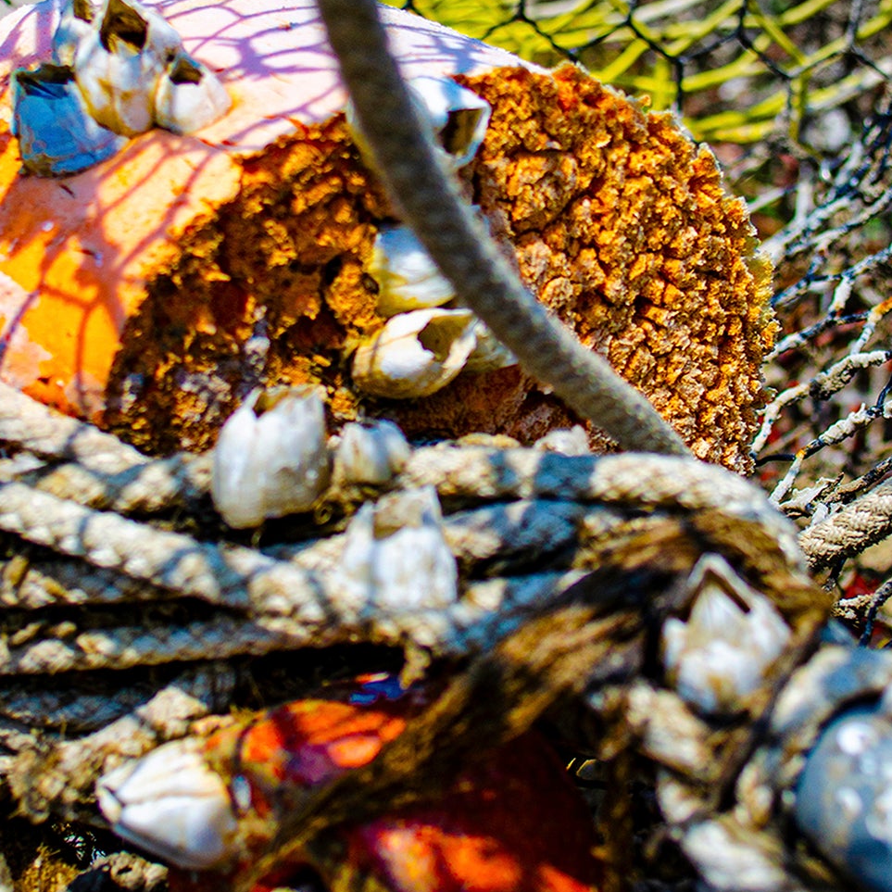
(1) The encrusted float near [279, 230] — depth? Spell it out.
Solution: Three hundred seven millimetres.
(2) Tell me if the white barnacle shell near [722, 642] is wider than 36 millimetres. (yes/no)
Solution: No.
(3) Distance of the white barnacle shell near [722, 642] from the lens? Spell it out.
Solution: Two hundred forty-four millimetres.
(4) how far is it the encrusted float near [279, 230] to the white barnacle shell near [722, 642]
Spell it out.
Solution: One hundred eight millimetres.
